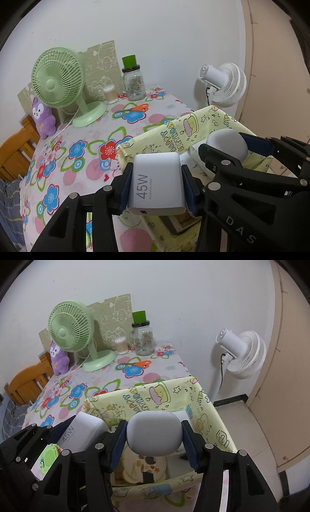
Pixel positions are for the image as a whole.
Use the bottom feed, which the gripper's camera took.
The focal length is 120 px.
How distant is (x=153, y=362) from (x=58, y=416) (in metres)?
0.389

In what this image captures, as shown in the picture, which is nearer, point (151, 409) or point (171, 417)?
point (171, 417)

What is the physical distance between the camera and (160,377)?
36.4 centimetres

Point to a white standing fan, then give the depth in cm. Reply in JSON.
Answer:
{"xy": [242, 352], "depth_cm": 44.6}

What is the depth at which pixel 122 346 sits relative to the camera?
50.1cm

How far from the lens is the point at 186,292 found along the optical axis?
412 millimetres

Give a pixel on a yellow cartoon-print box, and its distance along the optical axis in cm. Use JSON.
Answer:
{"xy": [205, 413], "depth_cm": 15.7}

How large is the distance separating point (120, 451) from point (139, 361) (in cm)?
41.0

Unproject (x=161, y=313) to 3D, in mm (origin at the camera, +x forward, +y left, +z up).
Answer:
(489, -35, 385)

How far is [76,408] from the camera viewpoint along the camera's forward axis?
12.07 inches

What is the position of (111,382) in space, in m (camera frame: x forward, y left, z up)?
(0.375, 0.140, 0.034)

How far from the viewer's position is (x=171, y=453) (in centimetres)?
9.9

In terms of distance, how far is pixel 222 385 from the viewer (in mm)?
917

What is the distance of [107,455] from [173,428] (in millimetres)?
63

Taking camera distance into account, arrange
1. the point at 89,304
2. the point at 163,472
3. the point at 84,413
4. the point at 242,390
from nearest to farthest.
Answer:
1. the point at 84,413
2. the point at 163,472
3. the point at 89,304
4. the point at 242,390

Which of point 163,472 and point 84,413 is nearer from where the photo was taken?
point 84,413

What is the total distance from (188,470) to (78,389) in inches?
16.60

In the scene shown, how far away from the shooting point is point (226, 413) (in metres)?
1.037

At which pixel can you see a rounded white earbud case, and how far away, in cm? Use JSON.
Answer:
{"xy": [155, 432], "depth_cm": 10.5}

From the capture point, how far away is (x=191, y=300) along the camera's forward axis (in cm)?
44.3
